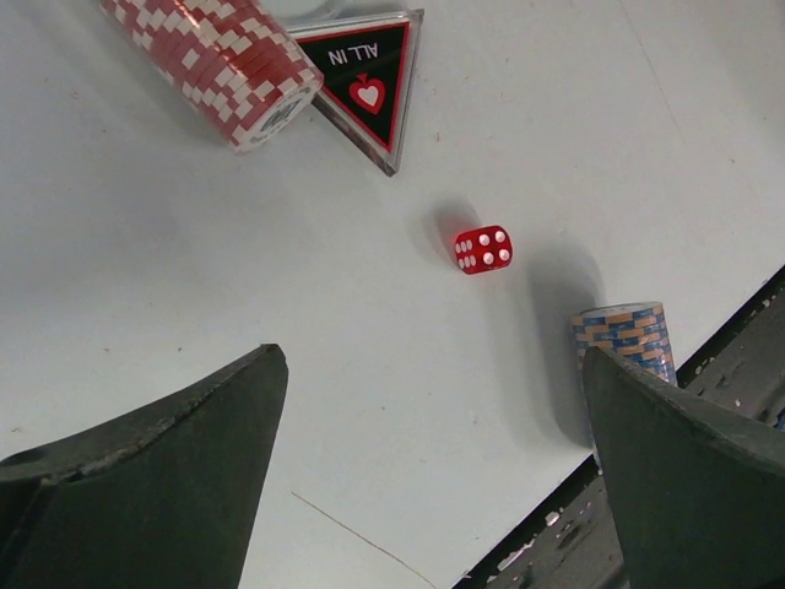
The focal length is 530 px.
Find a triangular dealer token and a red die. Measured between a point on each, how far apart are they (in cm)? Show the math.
Triangular dealer token: at (359, 48), depth ≈ 20.5 cm
Red die: at (482, 244), depth ≈ 21.2 cm
Difference in the image plane ≈ 9.0 cm
Depth difference = 21.2 - 20.5 = 0.7 cm
Total distance = √(difference in the image plane² + depth difference²) = √(9.0² + 0.7²) = 9.0 cm
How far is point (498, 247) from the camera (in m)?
0.213
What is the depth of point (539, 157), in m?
0.244
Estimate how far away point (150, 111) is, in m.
0.180
